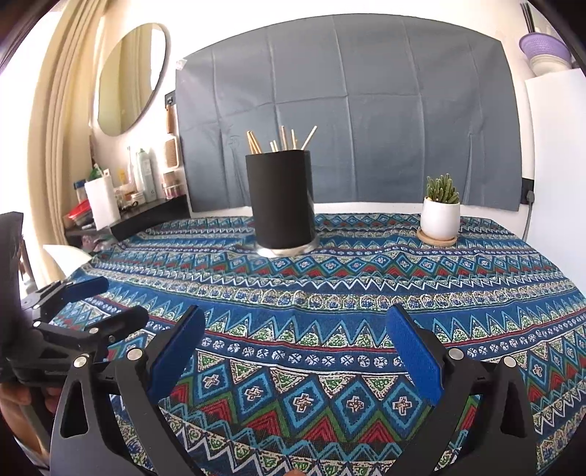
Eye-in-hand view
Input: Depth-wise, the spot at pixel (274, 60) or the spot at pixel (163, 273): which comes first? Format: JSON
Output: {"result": "spot at pixel (163, 273)"}
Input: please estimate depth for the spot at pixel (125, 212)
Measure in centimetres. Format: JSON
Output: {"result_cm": 62.1}
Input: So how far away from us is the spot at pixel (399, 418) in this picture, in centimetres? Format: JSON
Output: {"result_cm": 10.5}
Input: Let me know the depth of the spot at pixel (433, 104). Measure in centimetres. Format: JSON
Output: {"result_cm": 44.4}
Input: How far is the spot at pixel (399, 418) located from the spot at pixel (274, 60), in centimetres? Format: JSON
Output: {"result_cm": 78.6}
